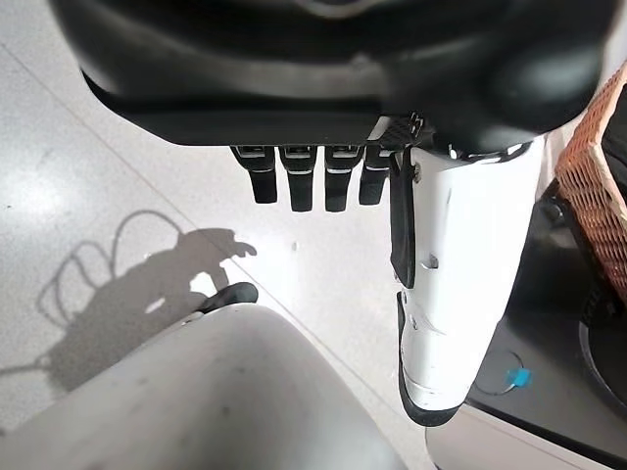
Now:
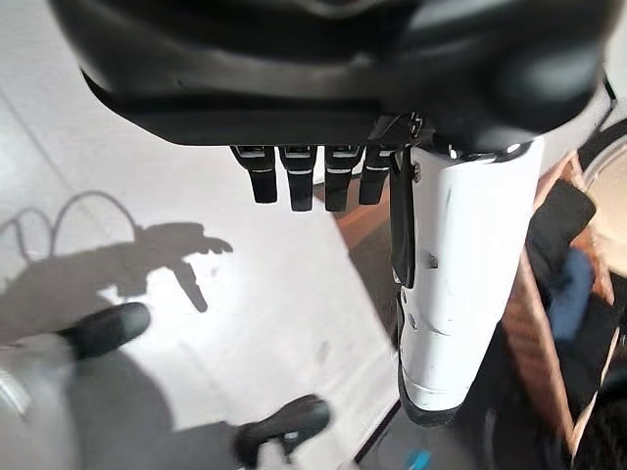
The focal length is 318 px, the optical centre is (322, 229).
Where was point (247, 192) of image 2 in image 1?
hidden
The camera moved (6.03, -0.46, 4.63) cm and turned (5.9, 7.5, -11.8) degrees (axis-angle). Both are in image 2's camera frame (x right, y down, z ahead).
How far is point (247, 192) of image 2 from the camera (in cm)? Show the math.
In image 1: hidden, so can't triangulate
Depth ≈ 75.0 cm
